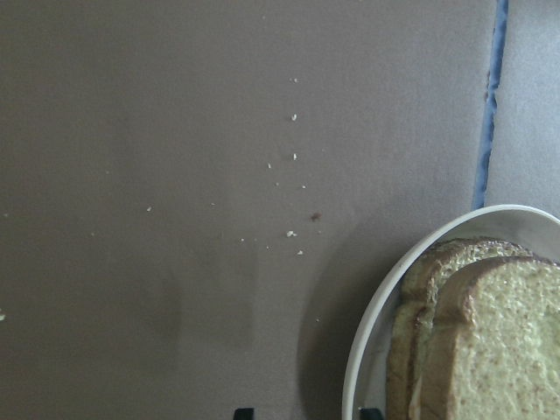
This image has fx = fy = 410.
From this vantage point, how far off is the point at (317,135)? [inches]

Approximately 8.1 in.

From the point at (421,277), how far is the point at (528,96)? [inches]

Around 6.0 in, point to point.

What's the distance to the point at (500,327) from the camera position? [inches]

7.2 in from the camera.

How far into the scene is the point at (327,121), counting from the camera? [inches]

Maybe 8.2 in.

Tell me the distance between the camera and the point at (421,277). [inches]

The depth is 8.0 in.

